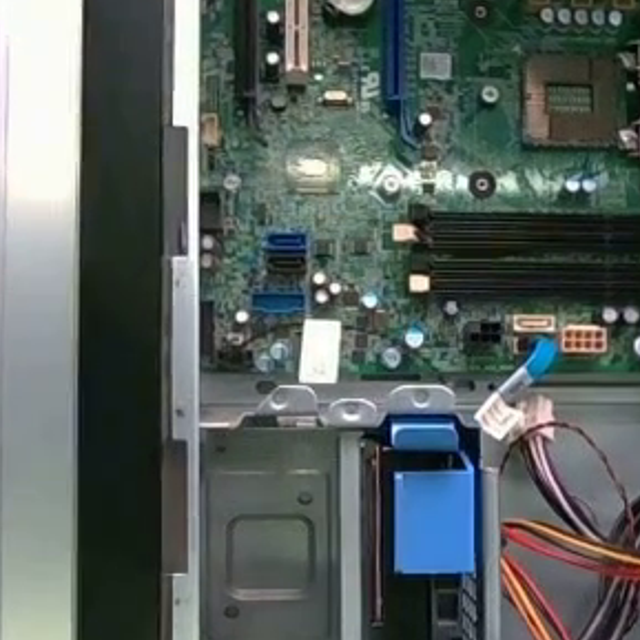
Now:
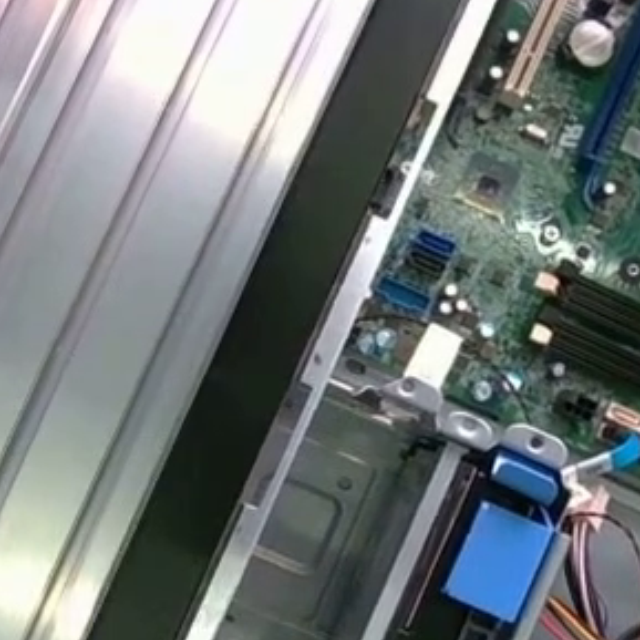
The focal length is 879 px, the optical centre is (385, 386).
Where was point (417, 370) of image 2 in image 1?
[309, 370]
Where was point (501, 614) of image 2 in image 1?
[460, 568]
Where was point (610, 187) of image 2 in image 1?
[425, 117]
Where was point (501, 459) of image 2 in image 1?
[396, 427]
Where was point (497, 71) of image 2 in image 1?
[273, 57]
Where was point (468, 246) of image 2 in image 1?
[320, 231]
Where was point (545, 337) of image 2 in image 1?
[424, 284]
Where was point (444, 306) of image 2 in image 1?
[319, 296]
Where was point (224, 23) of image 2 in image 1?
[4, 123]
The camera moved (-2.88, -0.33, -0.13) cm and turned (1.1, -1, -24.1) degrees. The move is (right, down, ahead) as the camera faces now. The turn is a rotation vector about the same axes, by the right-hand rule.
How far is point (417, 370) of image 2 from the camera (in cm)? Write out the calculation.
Match in image 1: (309, 370)
Lens distortion: small
Without the rotation = (309, 370) rotated by (-1.1, 1, 24.1) degrees = (334, 360)
Parallax in x = 334 - 417 = -83 px
Pixels from centre = 334 - 385 = -51 px
Depth = (focal length * move right - pixels from centre * move ahead) / parallax = (879 * (-2.88) - (-51) * (-0.13)) / (-83) = (-2531.52 - 6.63) / (-83) = -2538.15 / (-83) = 30.6 cm
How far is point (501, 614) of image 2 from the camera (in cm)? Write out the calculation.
Match in image 1: (460, 568)
Lens distortion: small
Without the rotation = (460, 568) rotated by (-1.1, 1, 24.1) degrees = (391, 603)
Parallax in x = 391 - 501 = -110 px
Pixels from centre = 391 - 385 = 6 px
Depth = (focal length * move right - pixels from centre * move ahead) / parallax = (879 * (-2.88) - 6 * (-0.13)) / (-110) = (-2531.52 - (-0.78)) / (-110) = -2530.74 / (-110) = 23.0 cm
